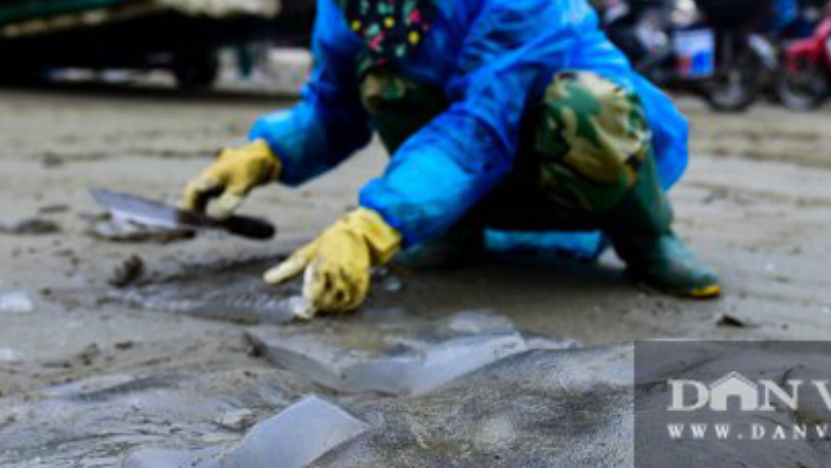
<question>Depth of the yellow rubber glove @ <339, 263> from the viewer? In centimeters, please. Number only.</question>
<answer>177.3</answer>
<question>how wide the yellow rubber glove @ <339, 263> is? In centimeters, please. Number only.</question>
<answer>10.4</answer>
